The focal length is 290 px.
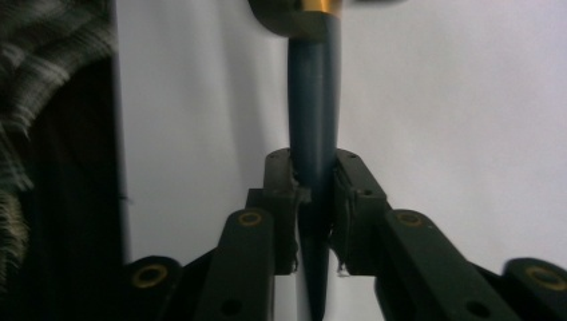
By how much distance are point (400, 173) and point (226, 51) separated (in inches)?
4.83

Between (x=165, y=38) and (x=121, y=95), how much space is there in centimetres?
4.3

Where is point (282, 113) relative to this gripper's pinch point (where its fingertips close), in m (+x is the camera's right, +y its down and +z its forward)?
(-0.009, -0.033, 0.053)

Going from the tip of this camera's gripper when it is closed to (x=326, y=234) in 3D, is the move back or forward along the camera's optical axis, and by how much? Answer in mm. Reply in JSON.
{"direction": "back", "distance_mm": 25}

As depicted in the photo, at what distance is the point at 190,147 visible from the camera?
0.521 ft

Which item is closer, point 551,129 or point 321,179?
point 321,179

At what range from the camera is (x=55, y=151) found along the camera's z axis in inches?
7.27

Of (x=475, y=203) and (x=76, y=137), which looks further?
(x=76, y=137)

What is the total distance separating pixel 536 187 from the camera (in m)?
0.164

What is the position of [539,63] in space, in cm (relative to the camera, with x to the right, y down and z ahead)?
(16.2, -6.1, 18.2)

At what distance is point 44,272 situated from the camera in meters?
0.166

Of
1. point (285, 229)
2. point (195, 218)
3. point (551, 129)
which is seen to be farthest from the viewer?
point (551, 129)

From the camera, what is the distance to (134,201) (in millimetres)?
152

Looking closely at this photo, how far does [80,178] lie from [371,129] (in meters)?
0.179

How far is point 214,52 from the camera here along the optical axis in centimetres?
17.2

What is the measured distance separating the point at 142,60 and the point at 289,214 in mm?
145

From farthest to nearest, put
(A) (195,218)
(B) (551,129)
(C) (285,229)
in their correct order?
(B) (551,129), (A) (195,218), (C) (285,229)

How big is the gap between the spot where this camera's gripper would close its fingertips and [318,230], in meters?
0.030

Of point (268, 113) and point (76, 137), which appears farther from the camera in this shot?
point (76, 137)

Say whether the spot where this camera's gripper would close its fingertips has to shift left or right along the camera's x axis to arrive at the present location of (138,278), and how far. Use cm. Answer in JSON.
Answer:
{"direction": "left", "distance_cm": 3.7}

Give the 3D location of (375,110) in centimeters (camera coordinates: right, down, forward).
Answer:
(5.4, -2.9, 16.9)

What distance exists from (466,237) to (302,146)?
4.95 inches

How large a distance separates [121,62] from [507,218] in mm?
236

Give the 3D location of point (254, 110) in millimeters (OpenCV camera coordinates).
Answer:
(-16, -28, 165)

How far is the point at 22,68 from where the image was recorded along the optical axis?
0.194 m

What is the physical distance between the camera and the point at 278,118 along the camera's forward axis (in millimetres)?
165

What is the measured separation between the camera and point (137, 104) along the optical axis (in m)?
0.163
